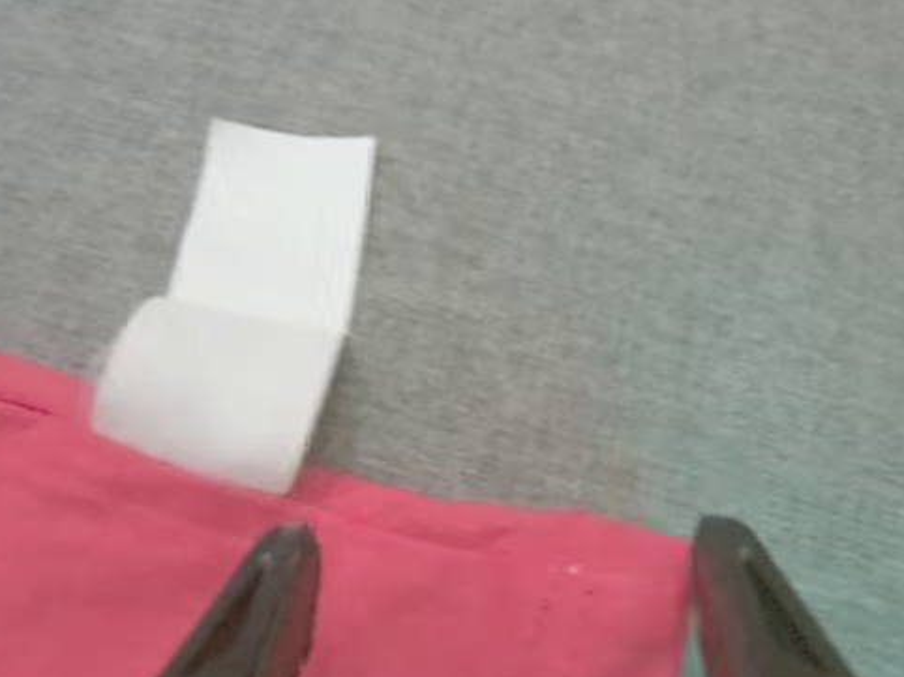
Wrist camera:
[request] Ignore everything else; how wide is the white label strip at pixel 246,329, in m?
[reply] 0.027 m
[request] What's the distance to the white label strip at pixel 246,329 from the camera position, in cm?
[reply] 12.7 cm
